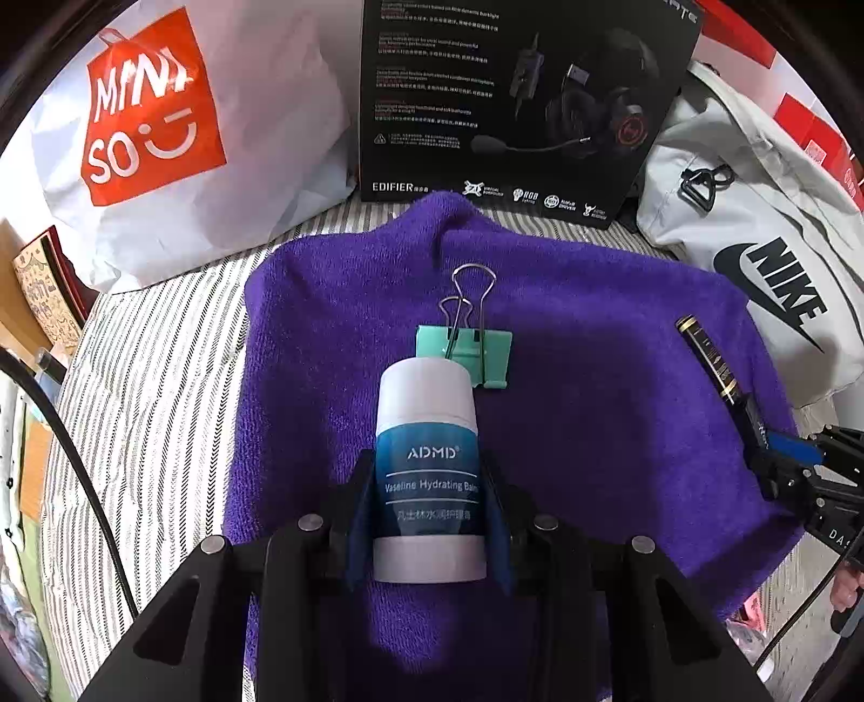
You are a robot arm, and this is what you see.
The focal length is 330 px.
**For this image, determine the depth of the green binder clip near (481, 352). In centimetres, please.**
14.3 centimetres, roughly.

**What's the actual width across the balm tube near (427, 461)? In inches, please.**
1.3 inches wide.

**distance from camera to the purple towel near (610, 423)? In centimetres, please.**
14.9 centimetres from the camera.

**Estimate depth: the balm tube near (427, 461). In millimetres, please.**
Somewhere near 93 millimetres.

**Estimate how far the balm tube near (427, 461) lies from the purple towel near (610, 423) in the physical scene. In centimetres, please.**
roughly 10.9 centimetres

